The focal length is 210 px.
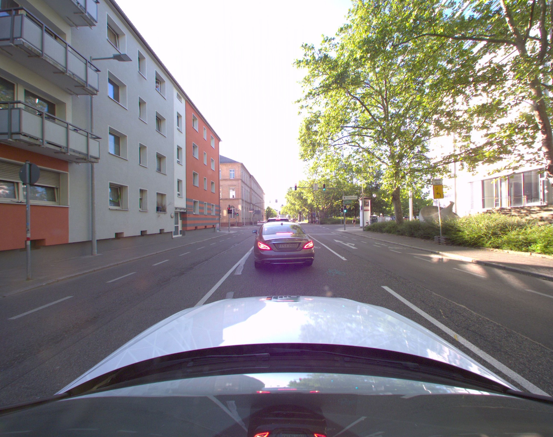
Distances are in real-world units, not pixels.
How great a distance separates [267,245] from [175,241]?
1152 cm

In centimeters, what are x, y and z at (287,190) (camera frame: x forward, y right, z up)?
(7151, 233, 908)

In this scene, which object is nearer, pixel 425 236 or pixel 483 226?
pixel 483 226

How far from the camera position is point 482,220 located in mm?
9489

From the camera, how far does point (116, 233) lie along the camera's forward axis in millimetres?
10755

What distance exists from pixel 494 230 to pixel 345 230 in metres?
16.3

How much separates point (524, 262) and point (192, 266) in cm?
1079

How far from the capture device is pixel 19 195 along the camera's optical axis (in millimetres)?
7003

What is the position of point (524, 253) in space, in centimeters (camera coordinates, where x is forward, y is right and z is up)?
(749, 885, -130)

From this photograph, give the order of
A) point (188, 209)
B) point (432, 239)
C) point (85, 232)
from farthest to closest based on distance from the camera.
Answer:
point (188, 209), point (432, 239), point (85, 232)

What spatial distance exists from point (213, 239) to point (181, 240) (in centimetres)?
301

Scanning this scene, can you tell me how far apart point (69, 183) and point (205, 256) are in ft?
19.9

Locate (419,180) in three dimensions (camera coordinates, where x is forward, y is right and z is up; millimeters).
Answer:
(21002, 14166, 3684)

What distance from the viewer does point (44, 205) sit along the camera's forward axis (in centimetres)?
734

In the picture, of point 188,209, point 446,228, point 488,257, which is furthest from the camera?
point 188,209

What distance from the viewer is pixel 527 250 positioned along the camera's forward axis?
24.8 ft

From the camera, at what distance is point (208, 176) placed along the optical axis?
23879 millimetres

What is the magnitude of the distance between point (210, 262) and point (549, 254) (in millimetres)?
11503

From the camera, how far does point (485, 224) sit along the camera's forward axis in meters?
9.40

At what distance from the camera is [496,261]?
683cm

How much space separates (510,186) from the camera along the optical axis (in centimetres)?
2103

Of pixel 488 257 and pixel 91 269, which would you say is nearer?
pixel 91 269

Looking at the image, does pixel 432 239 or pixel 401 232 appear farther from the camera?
pixel 401 232
